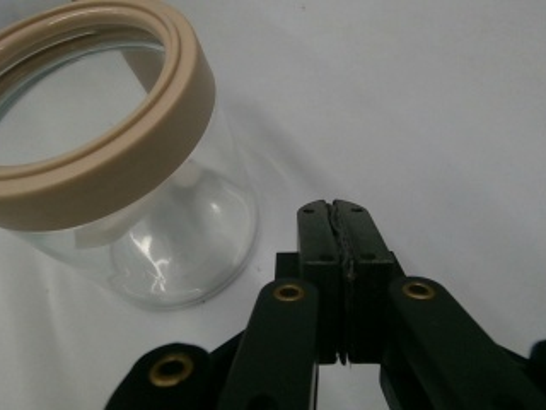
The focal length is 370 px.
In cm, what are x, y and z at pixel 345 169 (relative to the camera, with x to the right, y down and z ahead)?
(3.7, -1.7, 18.4)

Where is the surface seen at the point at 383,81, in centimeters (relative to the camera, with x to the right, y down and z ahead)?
(6.4, -7.2, 21.2)

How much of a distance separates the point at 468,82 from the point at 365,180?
0.09m

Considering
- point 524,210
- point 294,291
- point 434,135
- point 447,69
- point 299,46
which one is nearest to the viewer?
point 294,291

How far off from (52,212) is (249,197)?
99mm

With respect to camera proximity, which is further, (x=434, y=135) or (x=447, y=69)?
(x=447, y=69)

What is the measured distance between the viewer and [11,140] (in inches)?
9.31

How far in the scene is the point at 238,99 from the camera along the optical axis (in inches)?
8.75

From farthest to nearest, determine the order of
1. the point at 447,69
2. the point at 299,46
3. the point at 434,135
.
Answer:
the point at 299,46
the point at 447,69
the point at 434,135

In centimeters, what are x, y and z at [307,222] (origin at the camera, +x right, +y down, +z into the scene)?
(0.9, 0.4, 9.1)

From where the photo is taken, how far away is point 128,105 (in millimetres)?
237

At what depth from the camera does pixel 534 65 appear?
0.20 meters

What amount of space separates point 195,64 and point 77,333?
0.13m

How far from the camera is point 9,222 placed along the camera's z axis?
0.10 m

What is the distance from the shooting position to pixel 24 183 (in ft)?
0.30

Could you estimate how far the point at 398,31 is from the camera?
0.23 metres

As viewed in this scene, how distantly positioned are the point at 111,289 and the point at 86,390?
4.1cm

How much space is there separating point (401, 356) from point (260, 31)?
0.24 meters

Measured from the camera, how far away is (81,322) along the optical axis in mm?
166

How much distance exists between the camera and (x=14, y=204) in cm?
9.2

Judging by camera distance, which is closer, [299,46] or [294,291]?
[294,291]

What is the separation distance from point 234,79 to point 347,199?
0.366ft

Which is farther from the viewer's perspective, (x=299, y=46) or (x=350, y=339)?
(x=299, y=46)
